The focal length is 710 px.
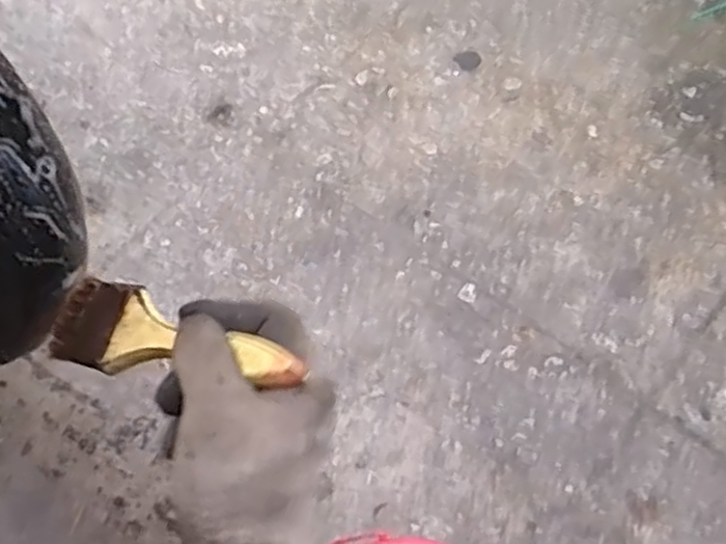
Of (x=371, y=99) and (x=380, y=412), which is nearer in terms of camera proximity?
(x=380, y=412)

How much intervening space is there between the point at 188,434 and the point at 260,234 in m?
0.42

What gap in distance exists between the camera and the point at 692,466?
621mm

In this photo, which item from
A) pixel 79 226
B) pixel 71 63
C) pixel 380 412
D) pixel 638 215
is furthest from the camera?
pixel 71 63

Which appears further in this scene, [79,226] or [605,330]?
[605,330]

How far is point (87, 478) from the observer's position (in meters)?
0.60

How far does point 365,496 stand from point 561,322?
9.55 inches

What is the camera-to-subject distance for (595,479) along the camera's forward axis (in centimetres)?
61.3

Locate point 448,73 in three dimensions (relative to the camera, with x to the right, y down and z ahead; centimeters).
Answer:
(9.6, -22.2, 79.9)

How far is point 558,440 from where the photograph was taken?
2.045 feet

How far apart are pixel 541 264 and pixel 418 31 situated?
31.9cm

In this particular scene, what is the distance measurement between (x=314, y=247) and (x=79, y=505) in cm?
30.5

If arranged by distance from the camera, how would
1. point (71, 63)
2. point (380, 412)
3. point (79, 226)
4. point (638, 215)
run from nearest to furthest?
1. point (79, 226)
2. point (380, 412)
3. point (638, 215)
4. point (71, 63)

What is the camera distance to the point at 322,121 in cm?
76.3

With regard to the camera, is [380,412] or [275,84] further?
[275,84]

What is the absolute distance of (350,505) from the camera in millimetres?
594

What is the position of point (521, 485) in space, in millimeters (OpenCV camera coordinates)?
(134, 181, 607)

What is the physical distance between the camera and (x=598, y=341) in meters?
0.67

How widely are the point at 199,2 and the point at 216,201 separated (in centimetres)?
27.9

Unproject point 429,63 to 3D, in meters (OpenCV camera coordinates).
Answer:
(0.075, -0.234, 0.803)

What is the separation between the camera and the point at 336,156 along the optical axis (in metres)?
0.74

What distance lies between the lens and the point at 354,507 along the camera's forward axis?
59.4 centimetres

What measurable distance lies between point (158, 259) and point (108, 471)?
201 mm
